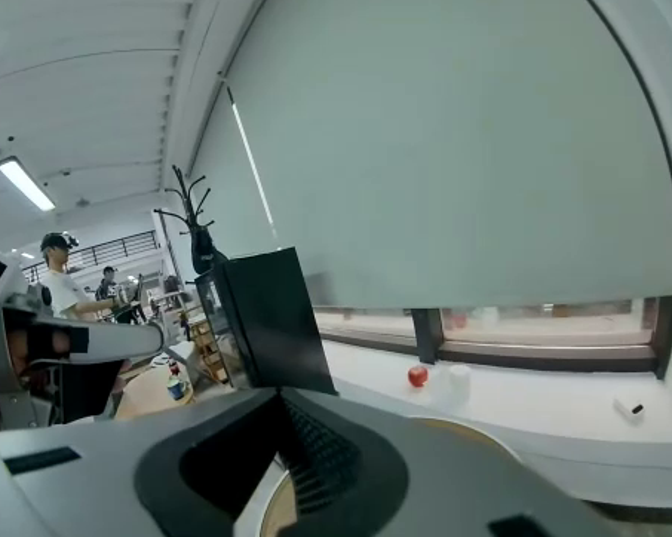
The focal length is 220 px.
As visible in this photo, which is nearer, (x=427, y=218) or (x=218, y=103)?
(x=427, y=218)

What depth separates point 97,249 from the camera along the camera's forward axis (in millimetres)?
4105

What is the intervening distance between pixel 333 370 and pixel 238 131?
68.19 inches

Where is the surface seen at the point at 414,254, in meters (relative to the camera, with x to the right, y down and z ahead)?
(0.294, -0.053, 0.848)

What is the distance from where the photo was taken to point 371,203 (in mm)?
916

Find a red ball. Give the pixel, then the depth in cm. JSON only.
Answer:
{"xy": [419, 376], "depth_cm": 81.8}

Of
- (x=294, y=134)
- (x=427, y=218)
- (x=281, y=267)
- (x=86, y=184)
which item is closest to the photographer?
(x=427, y=218)

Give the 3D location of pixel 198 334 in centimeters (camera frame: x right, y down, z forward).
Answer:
(-146.9, 71.7, 206.1)

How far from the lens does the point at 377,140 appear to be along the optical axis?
81.4cm

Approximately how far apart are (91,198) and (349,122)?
3804mm

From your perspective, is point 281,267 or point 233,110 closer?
point 281,267

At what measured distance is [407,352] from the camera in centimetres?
108.4

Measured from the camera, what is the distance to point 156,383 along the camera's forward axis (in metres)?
1.076

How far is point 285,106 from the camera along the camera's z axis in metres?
1.057

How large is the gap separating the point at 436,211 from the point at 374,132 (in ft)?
1.227

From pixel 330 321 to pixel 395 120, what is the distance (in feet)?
4.532

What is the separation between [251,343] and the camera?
788mm

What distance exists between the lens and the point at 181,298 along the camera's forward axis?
3.432 m
